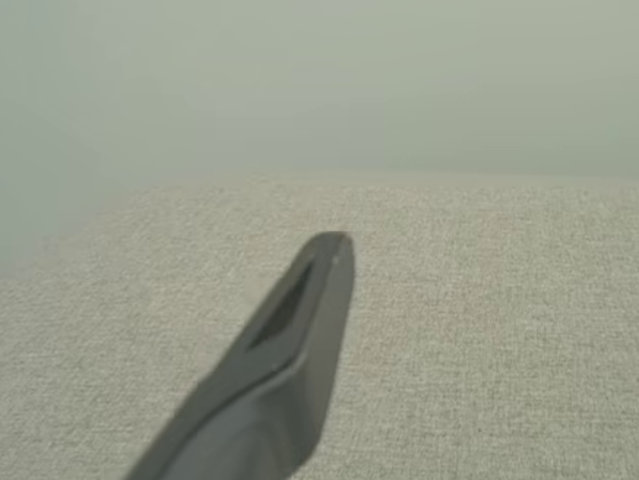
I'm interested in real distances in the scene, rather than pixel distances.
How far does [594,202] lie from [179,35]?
1.740 feet

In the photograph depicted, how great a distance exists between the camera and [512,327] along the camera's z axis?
0.310m

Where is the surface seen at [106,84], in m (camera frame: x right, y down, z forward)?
(-0.228, -0.173, 0.842)

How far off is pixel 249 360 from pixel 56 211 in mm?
914

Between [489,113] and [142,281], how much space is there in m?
0.473

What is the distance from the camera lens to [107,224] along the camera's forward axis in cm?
48.0

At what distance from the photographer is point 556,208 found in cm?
40.6

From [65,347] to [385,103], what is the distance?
1.629 ft

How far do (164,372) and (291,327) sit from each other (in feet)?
0.833

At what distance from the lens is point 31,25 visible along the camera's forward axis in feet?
2.709

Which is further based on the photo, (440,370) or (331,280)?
(440,370)

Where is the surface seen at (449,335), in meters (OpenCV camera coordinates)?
(0.058, 0.042, 0.312)

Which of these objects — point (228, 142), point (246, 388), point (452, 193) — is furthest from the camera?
point (228, 142)

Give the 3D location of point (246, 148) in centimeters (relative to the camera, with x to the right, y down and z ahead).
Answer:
(-7.8, -10.5, 84.2)

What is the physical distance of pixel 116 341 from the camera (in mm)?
356

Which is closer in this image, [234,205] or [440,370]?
[440,370]

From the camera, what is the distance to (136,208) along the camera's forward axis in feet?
1.631

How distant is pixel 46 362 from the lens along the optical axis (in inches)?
13.95

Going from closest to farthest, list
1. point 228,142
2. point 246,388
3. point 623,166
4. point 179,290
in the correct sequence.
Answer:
point 246,388 < point 179,290 < point 623,166 < point 228,142

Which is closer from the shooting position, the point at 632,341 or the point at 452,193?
the point at 632,341

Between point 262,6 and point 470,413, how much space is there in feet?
1.912

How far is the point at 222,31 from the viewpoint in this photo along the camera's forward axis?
0.779 m

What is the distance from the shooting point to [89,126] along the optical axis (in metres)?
0.875
